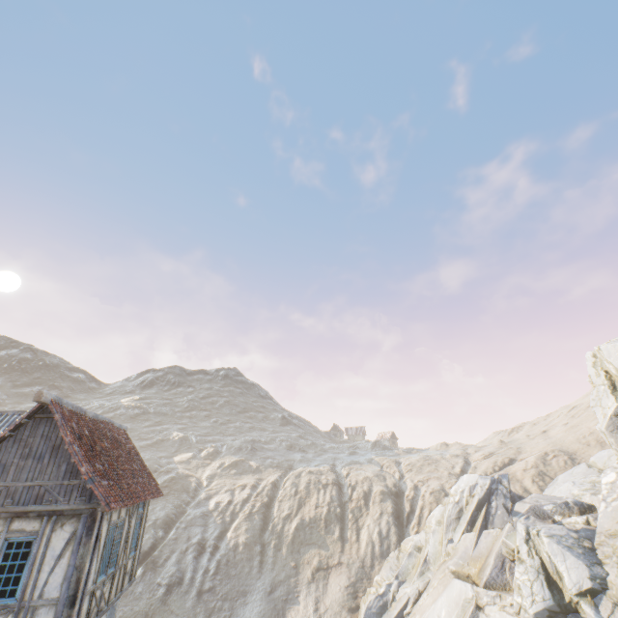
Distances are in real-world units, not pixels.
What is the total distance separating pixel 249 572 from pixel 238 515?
29.8 feet

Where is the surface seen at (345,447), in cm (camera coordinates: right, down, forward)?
(912, 3489, 7781)

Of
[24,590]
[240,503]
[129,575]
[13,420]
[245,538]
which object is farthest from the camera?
[240,503]

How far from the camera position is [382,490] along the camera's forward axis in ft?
132

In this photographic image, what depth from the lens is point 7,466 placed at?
869cm

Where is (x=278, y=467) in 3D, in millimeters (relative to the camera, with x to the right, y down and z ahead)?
(-5263, 27486, 53469)

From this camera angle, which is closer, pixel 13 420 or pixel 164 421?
pixel 13 420

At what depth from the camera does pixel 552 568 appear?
57.9 ft

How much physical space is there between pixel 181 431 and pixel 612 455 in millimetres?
71881

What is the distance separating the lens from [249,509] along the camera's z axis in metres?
38.3

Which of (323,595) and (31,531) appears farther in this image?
(323,595)

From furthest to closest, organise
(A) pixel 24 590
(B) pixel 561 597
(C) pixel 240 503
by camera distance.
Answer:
(C) pixel 240 503 → (B) pixel 561 597 → (A) pixel 24 590

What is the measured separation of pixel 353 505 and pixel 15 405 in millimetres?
82241

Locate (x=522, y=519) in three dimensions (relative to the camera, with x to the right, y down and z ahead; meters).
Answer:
(14.86, 14.66, 21.47)

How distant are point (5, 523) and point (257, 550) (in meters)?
30.5

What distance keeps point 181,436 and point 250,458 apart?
56.6ft

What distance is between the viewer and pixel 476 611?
19156mm

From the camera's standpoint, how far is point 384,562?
29.5m

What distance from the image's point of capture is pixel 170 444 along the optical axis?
6166cm

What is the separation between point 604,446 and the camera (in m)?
38.4

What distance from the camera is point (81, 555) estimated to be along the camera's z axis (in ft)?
27.2

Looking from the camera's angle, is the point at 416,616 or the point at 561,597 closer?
the point at 561,597

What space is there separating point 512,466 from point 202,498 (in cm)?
4061
